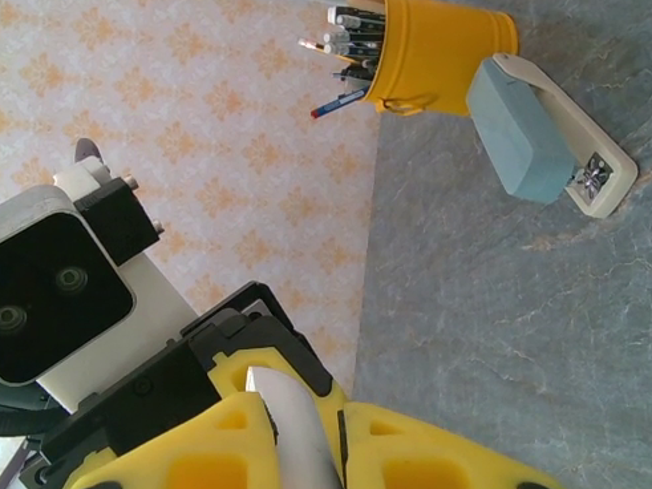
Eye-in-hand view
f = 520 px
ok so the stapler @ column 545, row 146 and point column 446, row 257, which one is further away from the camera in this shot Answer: Point column 446, row 257
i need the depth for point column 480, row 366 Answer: ~0.442 m
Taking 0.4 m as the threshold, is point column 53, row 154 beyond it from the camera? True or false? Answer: True
